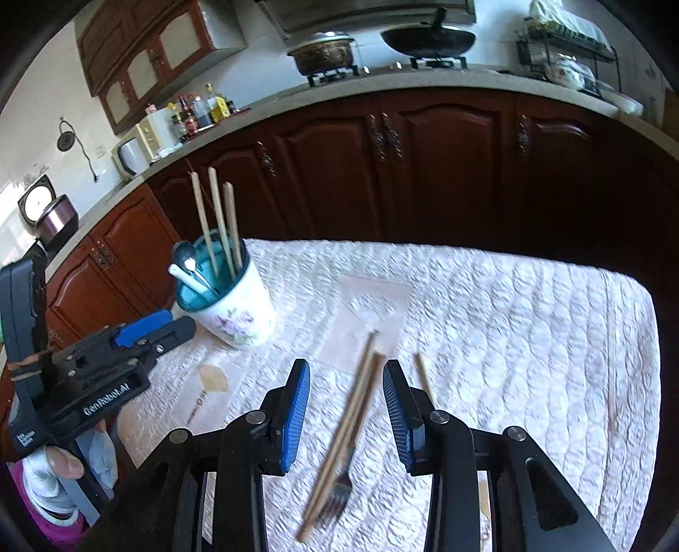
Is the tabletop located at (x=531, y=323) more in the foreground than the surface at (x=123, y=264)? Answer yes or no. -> Yes.
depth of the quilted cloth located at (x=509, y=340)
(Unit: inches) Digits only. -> 10.4
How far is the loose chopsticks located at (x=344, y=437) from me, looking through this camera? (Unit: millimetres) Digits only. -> 250
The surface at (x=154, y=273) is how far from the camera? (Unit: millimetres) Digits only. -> 1122
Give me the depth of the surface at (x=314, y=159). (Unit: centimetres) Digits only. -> 77.6
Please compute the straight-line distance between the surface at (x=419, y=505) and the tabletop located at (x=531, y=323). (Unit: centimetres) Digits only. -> 23.9
